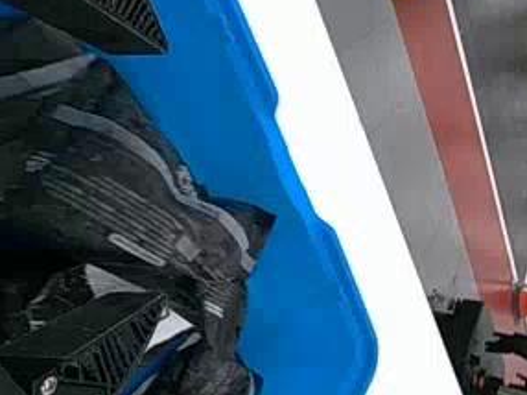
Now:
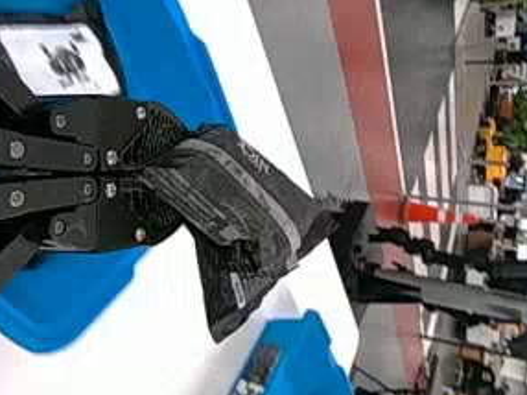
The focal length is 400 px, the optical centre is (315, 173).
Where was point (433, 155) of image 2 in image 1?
out of view
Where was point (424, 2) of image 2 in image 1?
[516, 74]
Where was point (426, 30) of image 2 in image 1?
[521, 101]
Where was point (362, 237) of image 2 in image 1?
[478, 345]
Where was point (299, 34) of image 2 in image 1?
[392, 124]
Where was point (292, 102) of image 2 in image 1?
[388, 193]
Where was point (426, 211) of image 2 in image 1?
out of view
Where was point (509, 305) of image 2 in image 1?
out of view
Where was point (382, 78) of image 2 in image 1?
[480, 157]
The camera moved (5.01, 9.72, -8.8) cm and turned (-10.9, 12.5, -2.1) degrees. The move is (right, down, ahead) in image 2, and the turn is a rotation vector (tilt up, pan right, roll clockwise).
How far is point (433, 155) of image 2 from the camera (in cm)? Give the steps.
In image 1: out of view, so can't triangulate
Estimated depth ~ 565.9 cm
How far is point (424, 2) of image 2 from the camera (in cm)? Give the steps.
In image 1: (516, 74)
Lens distortion: small
With the camera's turn undone = (516, 74) rotated by (10.9, -12.5, 2.1) degrees = (429, 6)
Shift in x = 429 - 424 = 5 px, too small to triangulate
Estimated depth ~ 455.3 cm
